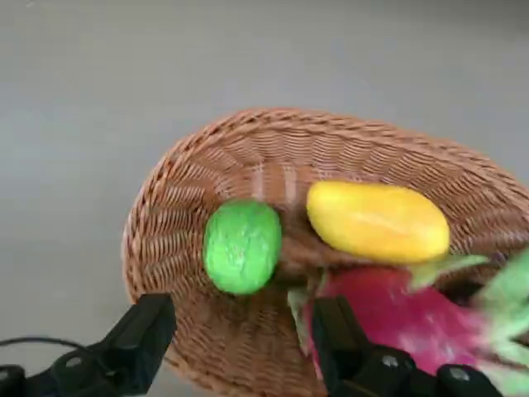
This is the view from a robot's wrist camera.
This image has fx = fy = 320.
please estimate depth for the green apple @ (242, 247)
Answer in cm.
23.8 centimeters

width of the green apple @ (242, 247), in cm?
6.0 centimeters

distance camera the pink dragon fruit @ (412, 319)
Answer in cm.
20.7 centimeters

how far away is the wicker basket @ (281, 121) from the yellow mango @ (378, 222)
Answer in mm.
108 millimeters

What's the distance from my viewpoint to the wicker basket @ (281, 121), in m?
0.242 meters

